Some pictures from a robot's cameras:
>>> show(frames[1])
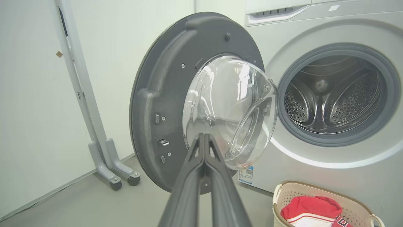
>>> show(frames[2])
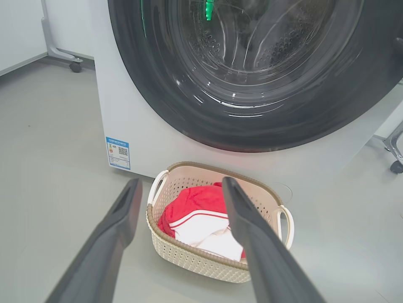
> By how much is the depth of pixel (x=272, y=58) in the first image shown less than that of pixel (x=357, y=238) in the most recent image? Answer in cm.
21.9
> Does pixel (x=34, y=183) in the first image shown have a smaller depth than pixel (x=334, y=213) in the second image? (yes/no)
yes
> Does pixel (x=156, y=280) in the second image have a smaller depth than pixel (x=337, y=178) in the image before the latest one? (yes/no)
yes
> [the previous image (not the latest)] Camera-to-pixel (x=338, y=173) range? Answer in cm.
53.8
